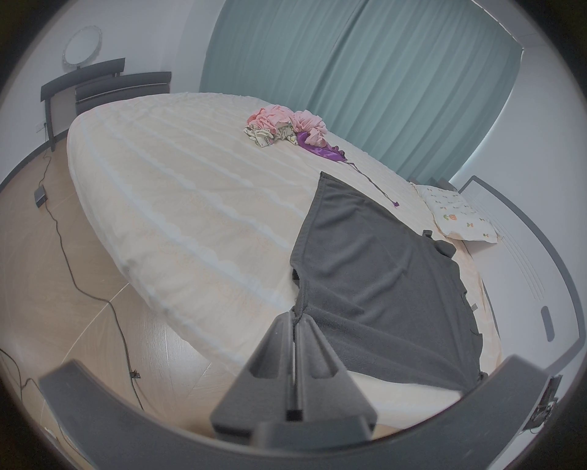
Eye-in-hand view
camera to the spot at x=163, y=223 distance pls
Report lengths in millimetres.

160

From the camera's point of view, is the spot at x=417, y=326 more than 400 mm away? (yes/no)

No.

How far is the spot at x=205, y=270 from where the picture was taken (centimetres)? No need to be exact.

15

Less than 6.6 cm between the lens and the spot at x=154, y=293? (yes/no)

No.

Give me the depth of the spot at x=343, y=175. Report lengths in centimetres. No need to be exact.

48

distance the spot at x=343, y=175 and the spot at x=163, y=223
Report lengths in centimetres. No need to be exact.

49

